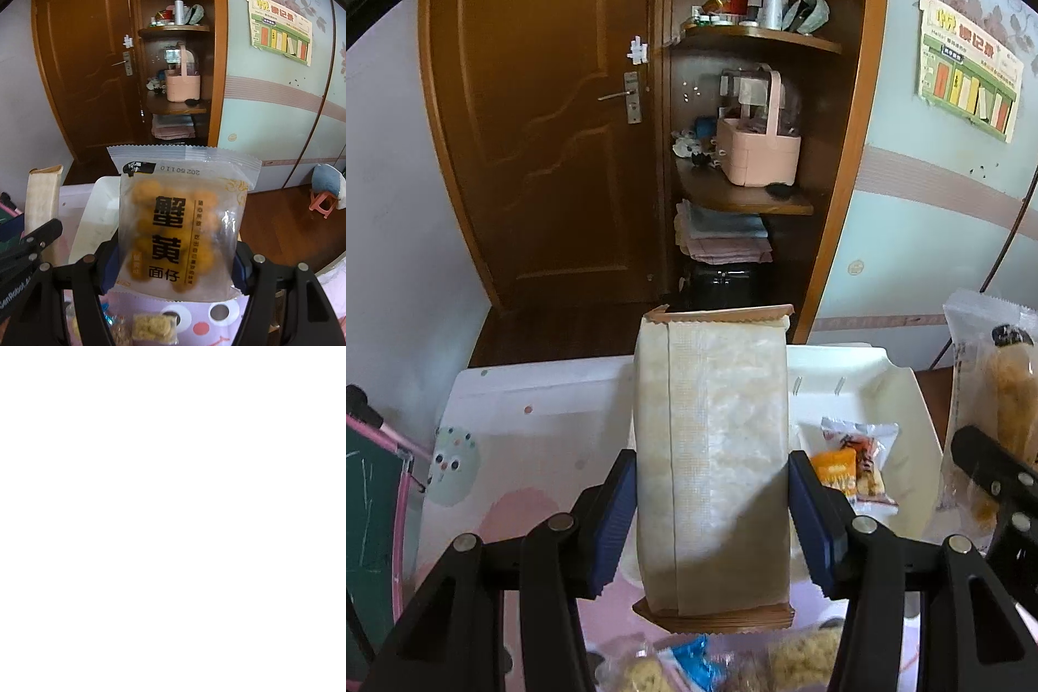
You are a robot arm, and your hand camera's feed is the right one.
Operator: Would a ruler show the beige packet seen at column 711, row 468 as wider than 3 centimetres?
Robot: yes
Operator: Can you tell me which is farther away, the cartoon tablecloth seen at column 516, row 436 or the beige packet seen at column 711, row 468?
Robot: the cartoon tablecloth
